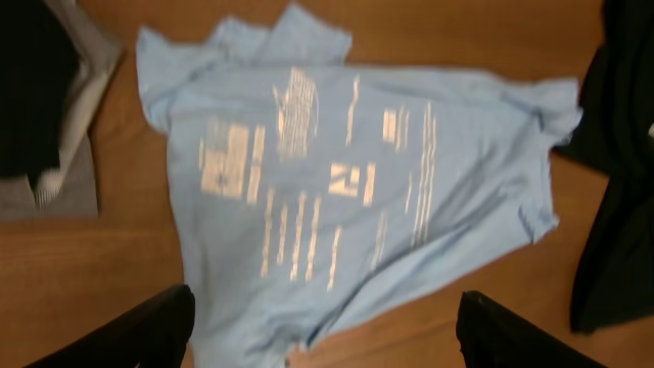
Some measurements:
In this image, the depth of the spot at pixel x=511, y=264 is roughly 21 in.
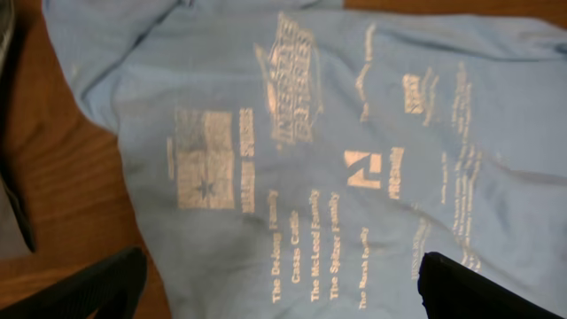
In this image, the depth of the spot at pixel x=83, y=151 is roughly 10 in.
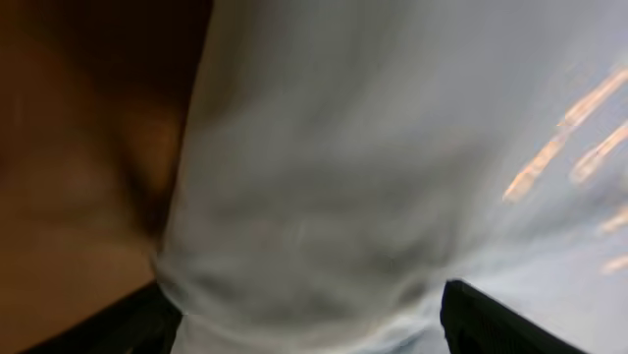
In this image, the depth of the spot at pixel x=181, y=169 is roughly 3 in.
